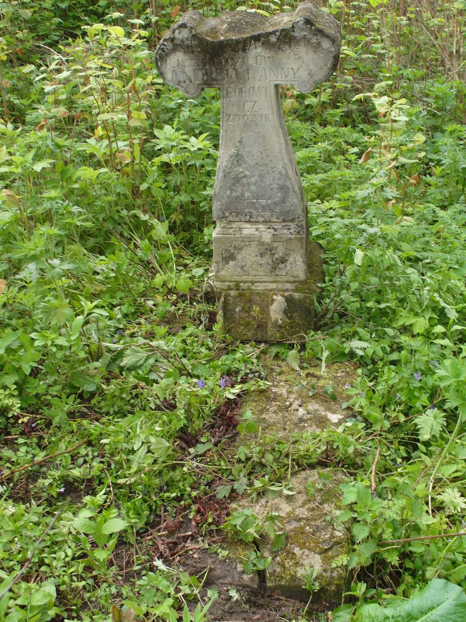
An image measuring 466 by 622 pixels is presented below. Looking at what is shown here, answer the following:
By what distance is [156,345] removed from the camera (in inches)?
124

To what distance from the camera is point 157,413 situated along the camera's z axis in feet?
9.37

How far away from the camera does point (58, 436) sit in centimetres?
284

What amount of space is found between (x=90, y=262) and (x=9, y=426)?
133 cm

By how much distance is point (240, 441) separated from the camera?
9.25 ft

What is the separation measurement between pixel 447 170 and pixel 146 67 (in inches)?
104

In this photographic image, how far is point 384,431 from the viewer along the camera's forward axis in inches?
109

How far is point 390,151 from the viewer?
14.0 feet

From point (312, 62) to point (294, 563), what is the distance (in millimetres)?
2285

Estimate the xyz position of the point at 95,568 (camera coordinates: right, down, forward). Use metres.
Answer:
(-0.52, 0.98, 2.30)

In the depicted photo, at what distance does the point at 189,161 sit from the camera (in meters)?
4.46

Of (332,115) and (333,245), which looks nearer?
(333,245)

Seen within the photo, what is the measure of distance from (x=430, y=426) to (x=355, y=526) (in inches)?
20.1

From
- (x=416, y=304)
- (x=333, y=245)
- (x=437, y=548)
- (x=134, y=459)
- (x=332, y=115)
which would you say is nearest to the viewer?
(x=437, y=548)

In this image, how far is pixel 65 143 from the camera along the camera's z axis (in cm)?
387

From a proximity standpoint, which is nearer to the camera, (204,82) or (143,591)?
(143,591)

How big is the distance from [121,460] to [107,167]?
256cm

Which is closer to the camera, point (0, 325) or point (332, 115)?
point (0, 325)

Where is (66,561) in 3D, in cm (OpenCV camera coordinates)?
(-63, 95, 231)

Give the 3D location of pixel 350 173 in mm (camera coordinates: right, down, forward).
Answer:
(792, -926, 4098)

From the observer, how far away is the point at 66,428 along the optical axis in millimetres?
2879

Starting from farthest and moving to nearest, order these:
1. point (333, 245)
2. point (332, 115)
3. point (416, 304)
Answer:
point (332, 115) → point (333, 245) → point (416, 304)

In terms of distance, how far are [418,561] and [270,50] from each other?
2.40 m
